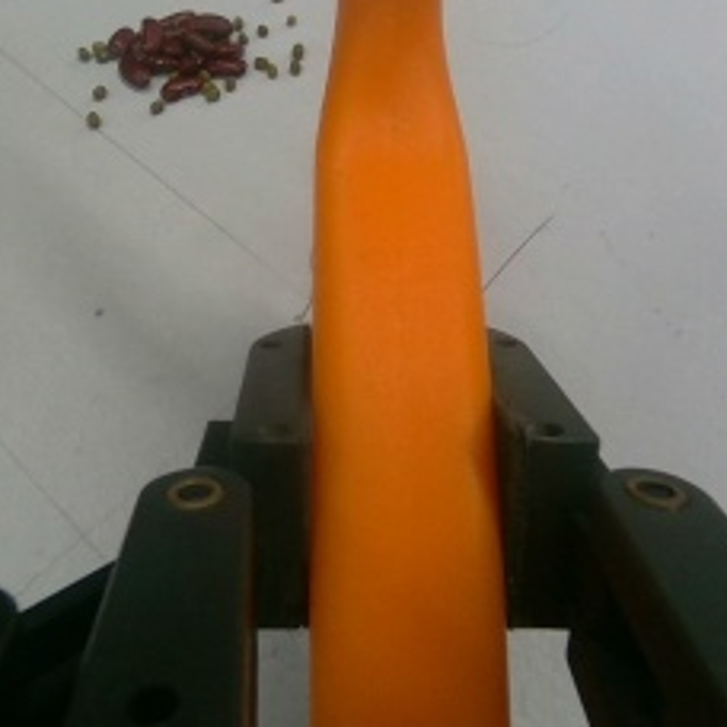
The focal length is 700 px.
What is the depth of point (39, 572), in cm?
17.2
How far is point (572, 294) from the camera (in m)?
0.218
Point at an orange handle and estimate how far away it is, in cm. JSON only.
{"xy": [409, 594], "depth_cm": 7.6}
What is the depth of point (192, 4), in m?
0.278
